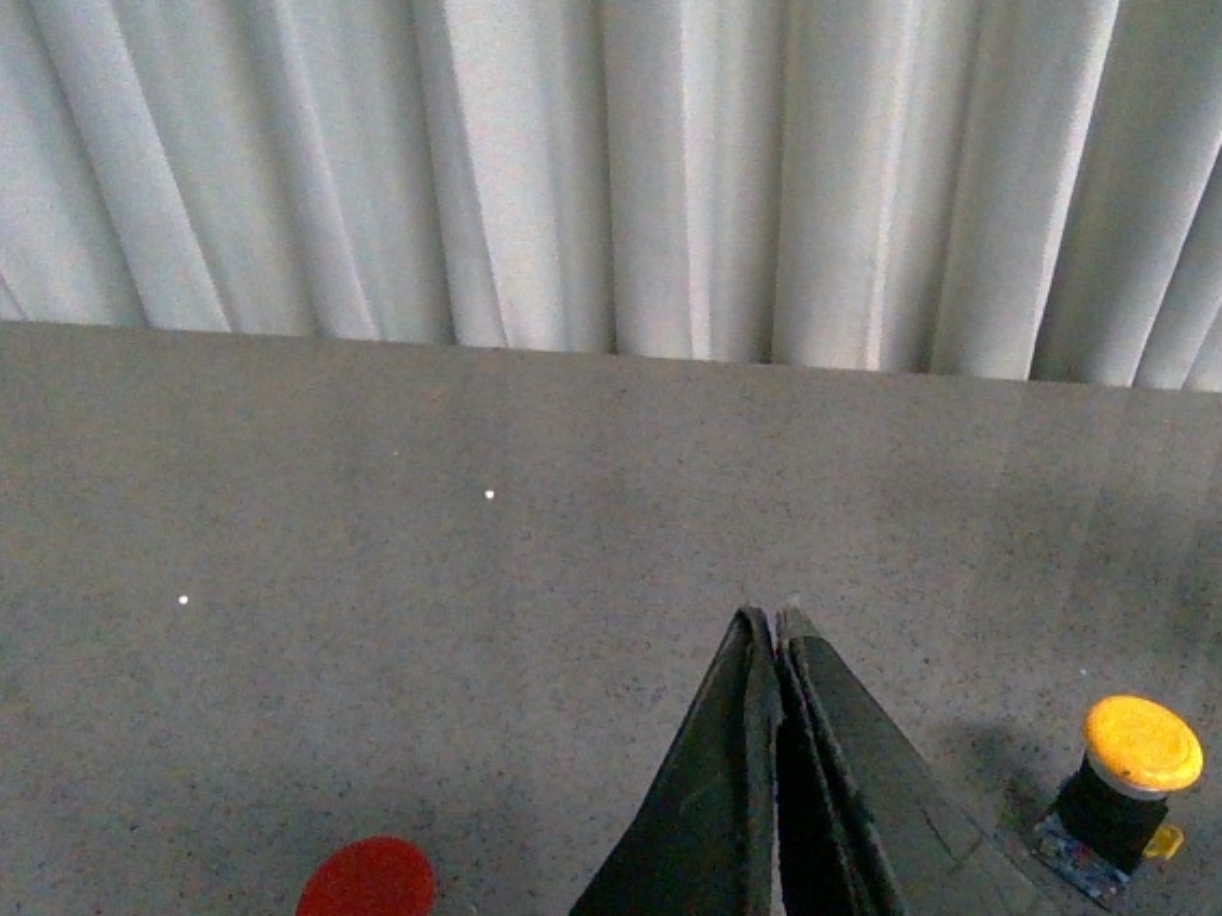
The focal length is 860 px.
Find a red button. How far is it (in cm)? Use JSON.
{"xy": [369, 897], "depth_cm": 23.2}
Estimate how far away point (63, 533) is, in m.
0.497
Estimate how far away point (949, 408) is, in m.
0.654
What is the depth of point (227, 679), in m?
0.401
